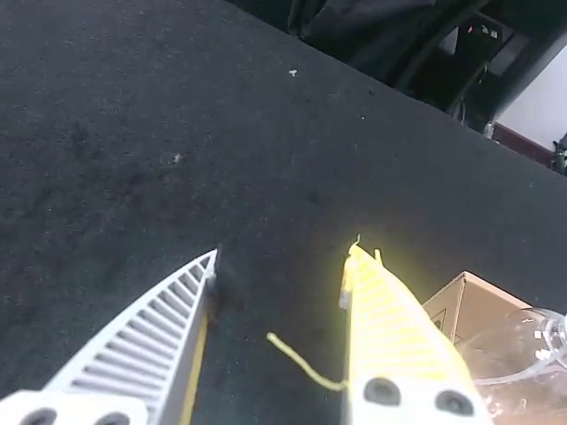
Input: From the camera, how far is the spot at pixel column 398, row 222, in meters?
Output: Around 0.354 m.
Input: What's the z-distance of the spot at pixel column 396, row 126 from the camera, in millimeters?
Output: About 441 mm.
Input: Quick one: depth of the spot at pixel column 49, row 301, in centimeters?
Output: Estimated at 23.9 cm.
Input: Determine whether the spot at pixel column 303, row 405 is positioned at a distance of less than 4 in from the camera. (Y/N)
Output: N
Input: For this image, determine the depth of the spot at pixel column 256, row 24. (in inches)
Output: I'd say 19.7 in.
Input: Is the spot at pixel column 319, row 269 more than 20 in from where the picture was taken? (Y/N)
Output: N
